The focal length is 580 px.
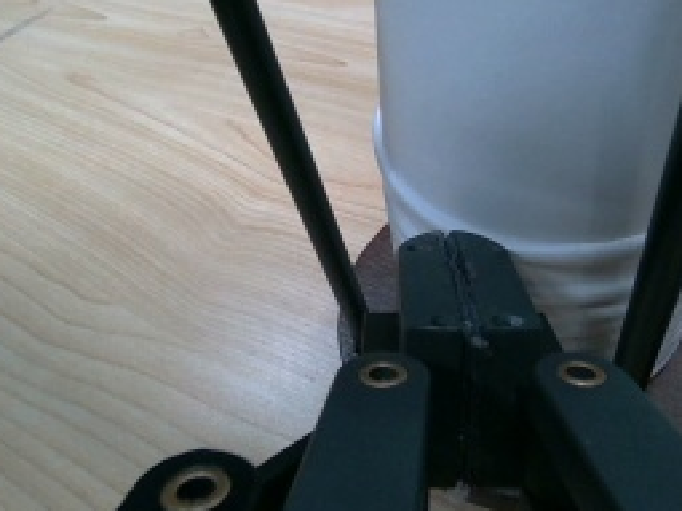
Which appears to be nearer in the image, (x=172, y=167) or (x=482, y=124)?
(x=482, y=124)

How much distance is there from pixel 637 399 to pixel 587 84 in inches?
1.50

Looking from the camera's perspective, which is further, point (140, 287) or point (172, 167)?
point (172, 167)

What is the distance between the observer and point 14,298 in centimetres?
21.8

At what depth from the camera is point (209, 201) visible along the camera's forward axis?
9.14 inches

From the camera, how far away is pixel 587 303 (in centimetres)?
9.3

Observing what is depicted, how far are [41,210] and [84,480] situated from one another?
0.13 meters

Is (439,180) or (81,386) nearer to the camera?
(439,180)

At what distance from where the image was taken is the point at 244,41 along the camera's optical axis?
0.292 feet

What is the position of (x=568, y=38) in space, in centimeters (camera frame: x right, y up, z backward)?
(2.7, 2.6, -6.6)

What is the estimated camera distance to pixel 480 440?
0.08 metres

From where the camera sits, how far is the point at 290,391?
0.17m

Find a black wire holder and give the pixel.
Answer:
(263,103)

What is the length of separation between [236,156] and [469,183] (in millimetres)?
175

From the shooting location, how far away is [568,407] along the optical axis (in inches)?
2.42

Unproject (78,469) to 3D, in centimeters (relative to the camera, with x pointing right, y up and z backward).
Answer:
(-7.1, -5.9, -16.7)

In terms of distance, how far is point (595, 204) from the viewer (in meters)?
0.08

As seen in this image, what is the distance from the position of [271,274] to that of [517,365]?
0.14m
